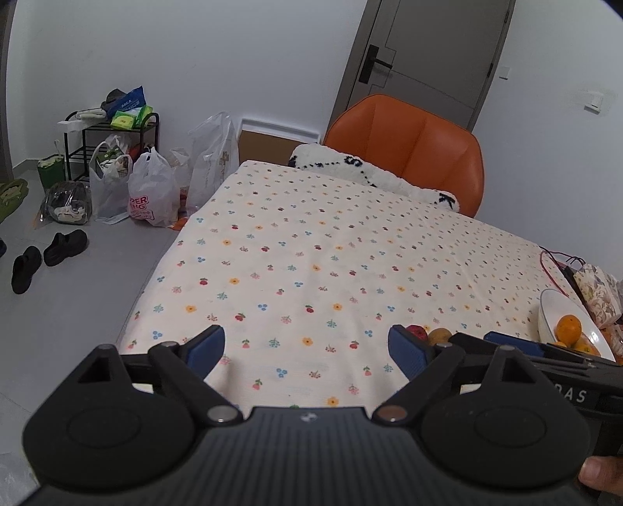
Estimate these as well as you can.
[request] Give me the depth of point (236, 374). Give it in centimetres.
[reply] The camera is 17.3 cm from point (236, 374).
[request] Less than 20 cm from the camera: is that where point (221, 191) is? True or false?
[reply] false
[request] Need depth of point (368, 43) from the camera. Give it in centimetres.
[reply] Close to 122.0 cm.
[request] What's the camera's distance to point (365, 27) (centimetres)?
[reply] 115.7 cm or so.
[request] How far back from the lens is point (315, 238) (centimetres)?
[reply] Roughly 31.7 cm.
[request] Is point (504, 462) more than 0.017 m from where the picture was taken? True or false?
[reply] true
